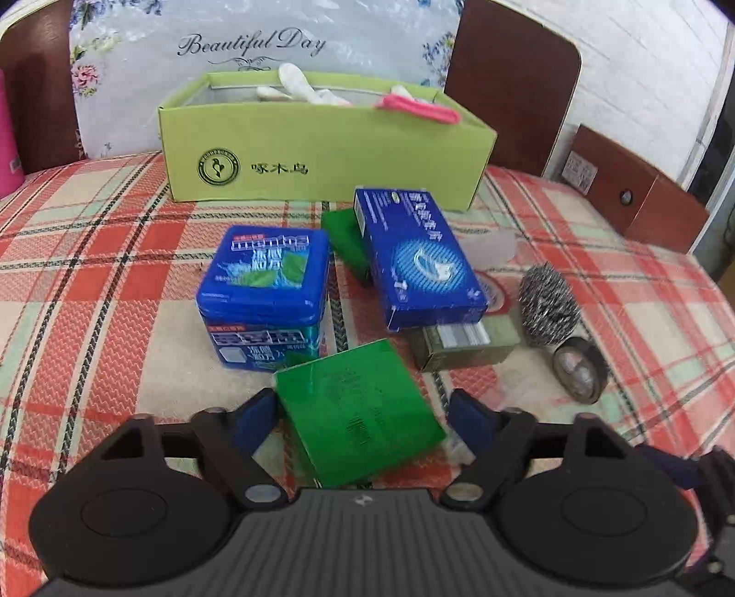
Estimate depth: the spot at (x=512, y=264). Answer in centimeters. Looks like 27.5 cm.
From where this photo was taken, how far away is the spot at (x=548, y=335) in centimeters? It's about 19.8 cm away.
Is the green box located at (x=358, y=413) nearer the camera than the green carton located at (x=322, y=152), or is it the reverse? Closer: the green box
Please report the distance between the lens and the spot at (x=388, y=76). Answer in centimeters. About 33.4 cm from the camera.
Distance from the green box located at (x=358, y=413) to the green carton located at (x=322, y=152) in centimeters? They're about 20.1 cm apart.
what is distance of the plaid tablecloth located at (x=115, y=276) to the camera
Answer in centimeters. Approximately 19.0 cm.
